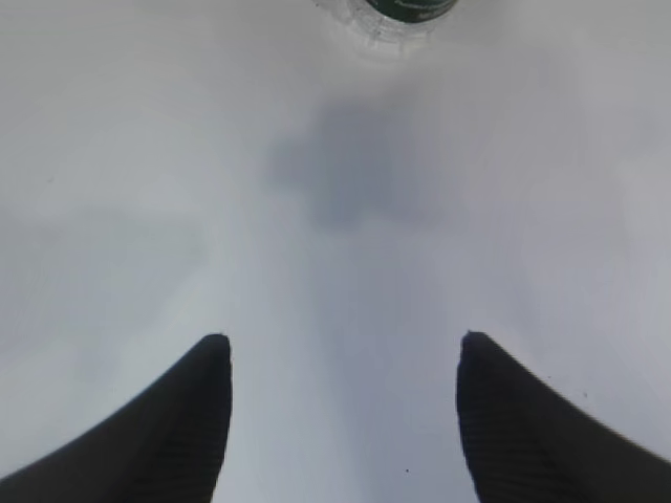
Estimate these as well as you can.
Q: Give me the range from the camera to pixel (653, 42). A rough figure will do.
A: Approx. 26cm.
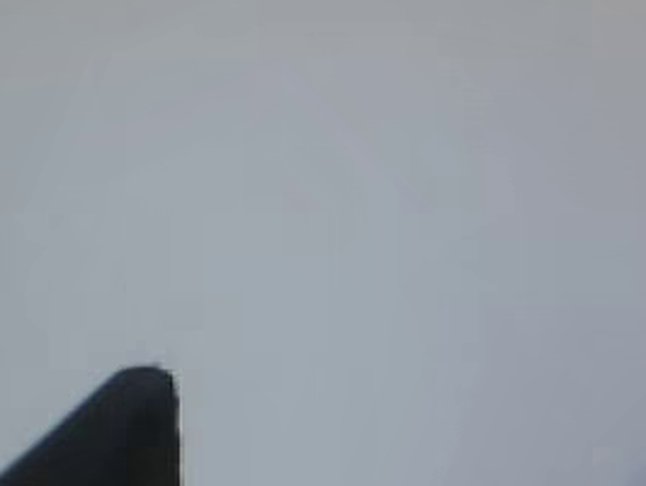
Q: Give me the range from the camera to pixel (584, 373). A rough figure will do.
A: Approx. 33cm.
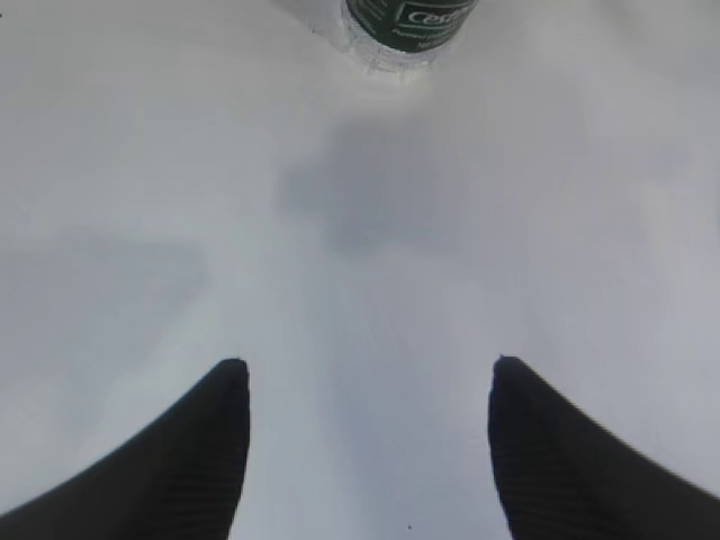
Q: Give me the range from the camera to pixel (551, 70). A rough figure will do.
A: Approx. 26cm.
